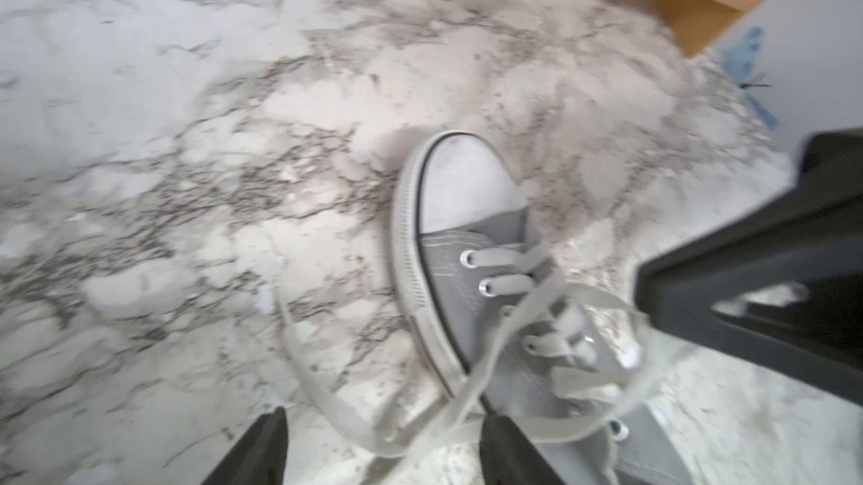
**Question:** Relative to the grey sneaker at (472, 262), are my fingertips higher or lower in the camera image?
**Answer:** lower

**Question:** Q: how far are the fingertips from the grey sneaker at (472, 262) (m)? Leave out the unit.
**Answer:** 0.093

